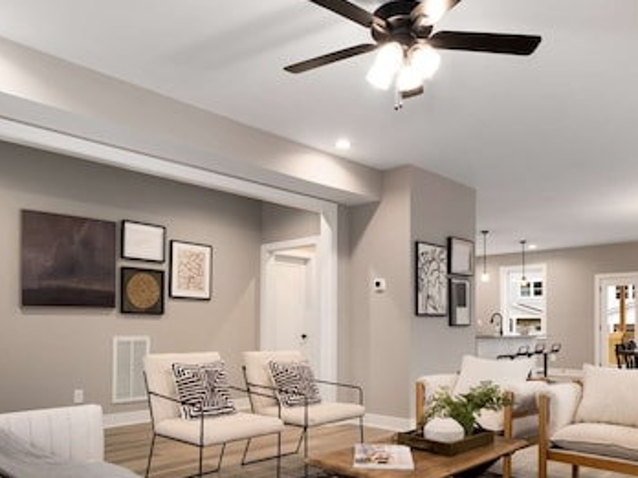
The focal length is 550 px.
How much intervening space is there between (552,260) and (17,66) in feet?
33.9

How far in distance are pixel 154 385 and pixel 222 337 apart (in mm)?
2870

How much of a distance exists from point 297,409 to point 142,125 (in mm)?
2233

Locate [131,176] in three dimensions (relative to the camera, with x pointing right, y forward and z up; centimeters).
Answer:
(-192, 574, 62)

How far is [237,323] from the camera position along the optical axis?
21.5 ft

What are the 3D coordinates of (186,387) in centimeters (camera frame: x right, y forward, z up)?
(-85, 344, -96)

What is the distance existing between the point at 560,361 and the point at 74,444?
33.6 feet

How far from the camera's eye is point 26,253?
16.1 feet

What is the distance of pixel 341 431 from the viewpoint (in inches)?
204

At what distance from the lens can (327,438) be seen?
16.0 feet

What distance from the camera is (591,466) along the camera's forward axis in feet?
10.2

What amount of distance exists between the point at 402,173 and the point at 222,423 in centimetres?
325

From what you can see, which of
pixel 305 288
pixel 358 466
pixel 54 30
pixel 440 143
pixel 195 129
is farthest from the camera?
pixel 305 288

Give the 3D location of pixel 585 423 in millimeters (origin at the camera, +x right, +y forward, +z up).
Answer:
(1720, 3426, -1198)

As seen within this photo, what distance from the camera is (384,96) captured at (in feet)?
13.0

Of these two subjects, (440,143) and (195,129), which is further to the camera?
(440,143)

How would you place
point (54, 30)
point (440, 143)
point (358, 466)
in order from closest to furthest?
1. point (358, 466)
2. point (54, 30)
3. point (440, 143)

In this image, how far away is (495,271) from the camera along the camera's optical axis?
12064 millimetres

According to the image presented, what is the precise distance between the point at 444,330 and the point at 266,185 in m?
2.42

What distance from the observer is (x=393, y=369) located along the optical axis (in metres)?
5.34

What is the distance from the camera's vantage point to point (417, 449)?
9.14 ft

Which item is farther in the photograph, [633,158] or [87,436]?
[633,158]

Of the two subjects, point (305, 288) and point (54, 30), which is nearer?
point (54, 30)
